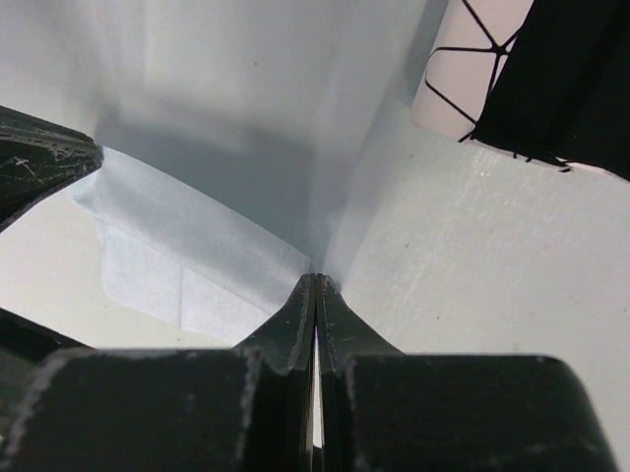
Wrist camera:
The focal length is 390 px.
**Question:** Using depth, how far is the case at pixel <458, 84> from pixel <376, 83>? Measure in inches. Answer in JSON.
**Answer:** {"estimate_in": 1.6}

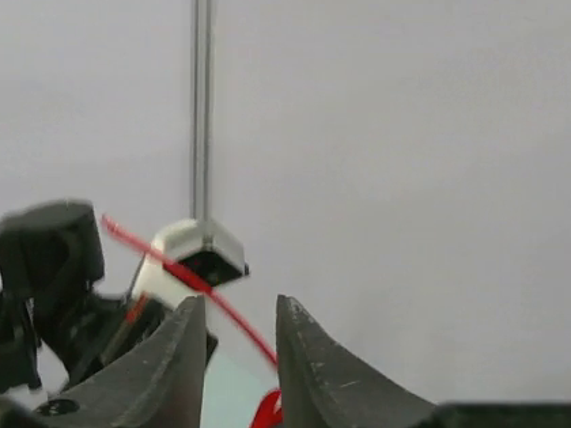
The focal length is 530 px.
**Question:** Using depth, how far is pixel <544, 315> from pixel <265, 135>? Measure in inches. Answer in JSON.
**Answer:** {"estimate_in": 19.3}

